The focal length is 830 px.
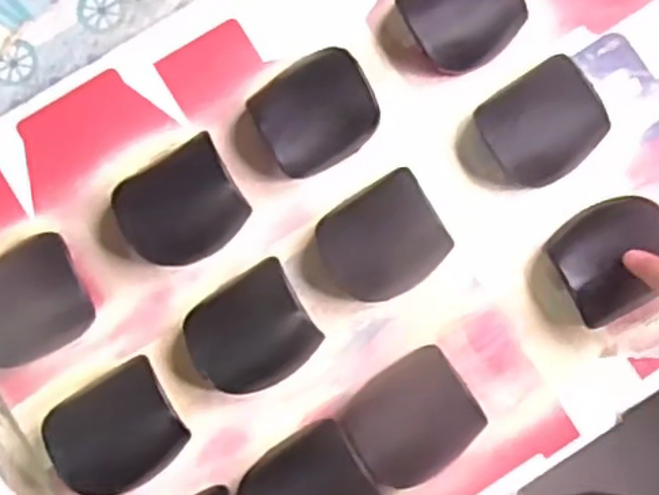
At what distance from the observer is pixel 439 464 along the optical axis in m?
0.619

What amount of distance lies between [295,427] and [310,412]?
17 mm

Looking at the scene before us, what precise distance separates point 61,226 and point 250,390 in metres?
0.204

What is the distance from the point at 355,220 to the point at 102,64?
0.250 metres

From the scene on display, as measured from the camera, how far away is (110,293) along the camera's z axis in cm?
66.3

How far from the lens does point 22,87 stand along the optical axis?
28.04 inches

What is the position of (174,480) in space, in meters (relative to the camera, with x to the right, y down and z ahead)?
(-0.119, 0.180, 0.650)

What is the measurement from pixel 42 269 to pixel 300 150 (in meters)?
0.217

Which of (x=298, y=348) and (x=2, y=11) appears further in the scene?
(x=2, y=11)

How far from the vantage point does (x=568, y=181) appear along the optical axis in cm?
65.8

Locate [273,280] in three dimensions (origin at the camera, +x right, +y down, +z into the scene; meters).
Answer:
(-0.042, 0.025, 0.629)

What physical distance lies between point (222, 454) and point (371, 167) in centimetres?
25.6

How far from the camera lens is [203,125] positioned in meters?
0.690

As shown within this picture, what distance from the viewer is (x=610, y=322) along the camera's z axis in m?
0.652

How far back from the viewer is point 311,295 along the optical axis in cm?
66.4

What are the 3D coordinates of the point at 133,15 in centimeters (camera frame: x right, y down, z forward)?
(-16.5, -19.6, 71.2)

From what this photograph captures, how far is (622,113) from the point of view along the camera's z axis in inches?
26.23

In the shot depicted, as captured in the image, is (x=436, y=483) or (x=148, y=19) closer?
(x=436, y=483)

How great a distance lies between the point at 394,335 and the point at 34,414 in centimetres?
29.0

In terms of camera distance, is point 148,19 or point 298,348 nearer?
point 298,348

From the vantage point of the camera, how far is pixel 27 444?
2.185ft
